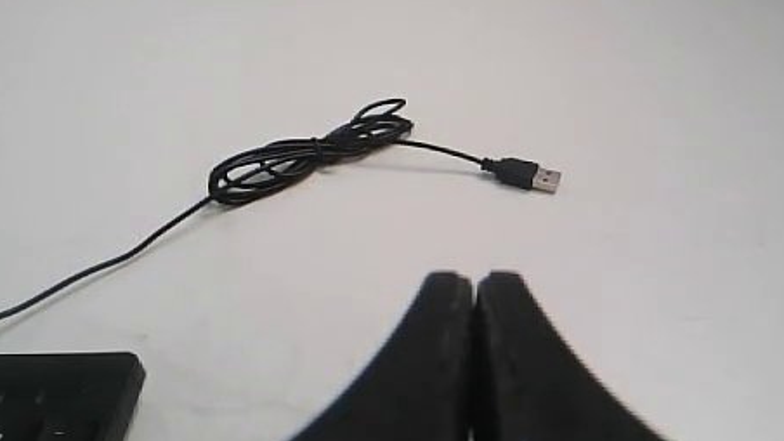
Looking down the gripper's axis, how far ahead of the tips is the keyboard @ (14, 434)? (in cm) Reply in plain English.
Along the gripper's pointing direction, the keyboard @ (14, 434) lies ahead of the fingertips by 13cm.

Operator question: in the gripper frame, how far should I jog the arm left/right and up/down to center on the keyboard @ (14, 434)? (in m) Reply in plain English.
The sideways and vertical offset from the gripper's axis to the keyboard @ (14, 434) is 0.15m to the left and 0.12m down.

